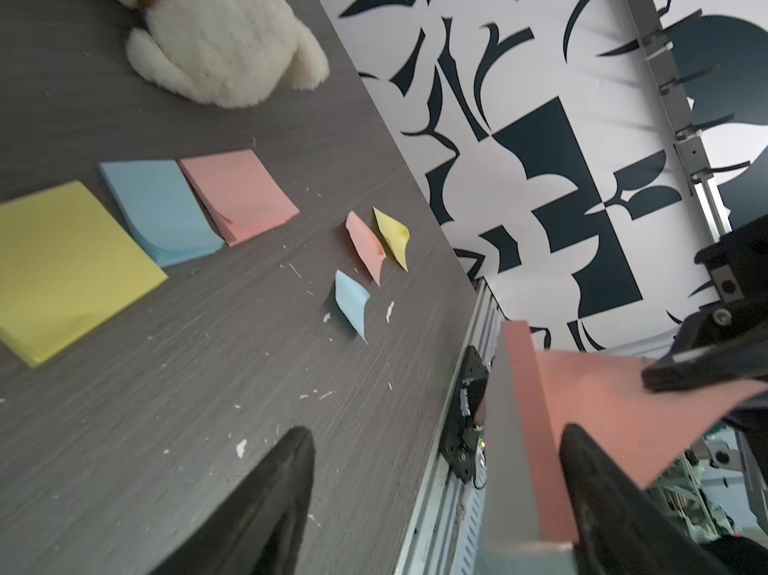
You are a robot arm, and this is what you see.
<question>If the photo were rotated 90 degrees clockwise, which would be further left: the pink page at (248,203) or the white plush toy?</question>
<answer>the pink page</answer>
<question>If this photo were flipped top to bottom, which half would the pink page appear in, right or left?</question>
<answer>left</answer>
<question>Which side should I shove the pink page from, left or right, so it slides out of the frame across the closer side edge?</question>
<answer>right</answer>
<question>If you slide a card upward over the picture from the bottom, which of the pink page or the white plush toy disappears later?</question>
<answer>the white plush toy</answer>
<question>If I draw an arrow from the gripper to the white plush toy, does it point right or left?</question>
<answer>left</answer>
